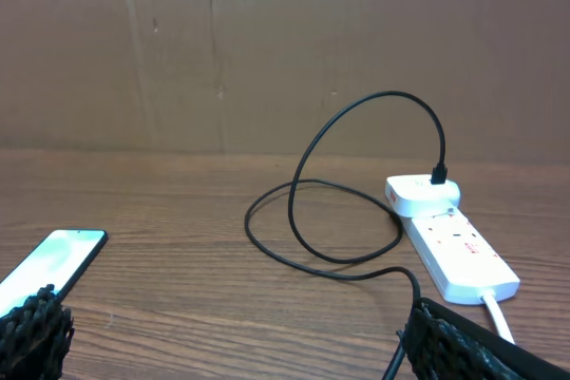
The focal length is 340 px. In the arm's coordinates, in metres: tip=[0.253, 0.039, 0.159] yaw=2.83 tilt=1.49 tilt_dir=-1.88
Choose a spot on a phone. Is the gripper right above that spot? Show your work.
Phone: pixel (54, 265)
Spot straight below the gripper: below the image
Error right in the image ~ -0.215 m
Error up in the image ~ 0.217 m
Image right, in the arm's axes = (cos(yaw), sin(yaw)) = (cos(2.83), sin(2.83)) = (-0.952, 0.307)
Image up, in the arm's axes = (-sin(yaw), cos(yaw)) = (-0.307, -0.952)
Move = error right * image right + error up * image up = -0.215 * (-0.952, 0.307) + 0.217 * (-0.307, -0.952) = (0.138, -0.273) m
Target = tip + move = (0.253, 0.039) + (0.138, -0.273) = (0.391, -0.234) m
Distance to move = sqrt(0.138**2 + (-0.273)**2) = 0.306 m
Lined up (within 0.02 m)? 0.306 >= 0.02, so no
